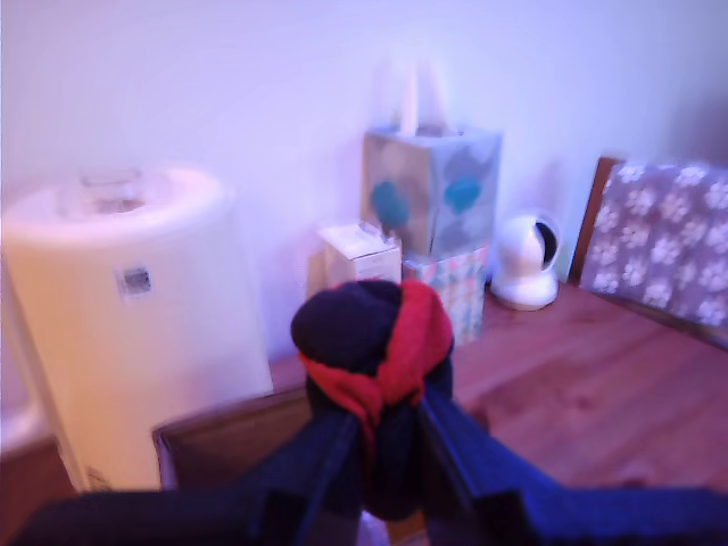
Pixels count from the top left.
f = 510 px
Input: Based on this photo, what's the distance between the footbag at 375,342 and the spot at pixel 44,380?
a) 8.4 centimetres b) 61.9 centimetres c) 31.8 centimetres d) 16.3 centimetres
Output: c
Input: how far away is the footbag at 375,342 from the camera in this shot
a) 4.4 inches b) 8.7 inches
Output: a
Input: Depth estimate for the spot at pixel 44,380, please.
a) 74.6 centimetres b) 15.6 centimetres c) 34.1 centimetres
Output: c
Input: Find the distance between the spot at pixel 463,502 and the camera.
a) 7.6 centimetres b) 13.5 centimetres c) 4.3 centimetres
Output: a
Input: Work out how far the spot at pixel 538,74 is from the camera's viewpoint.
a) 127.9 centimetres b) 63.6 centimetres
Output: b
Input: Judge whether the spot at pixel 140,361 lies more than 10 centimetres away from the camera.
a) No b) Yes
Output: b
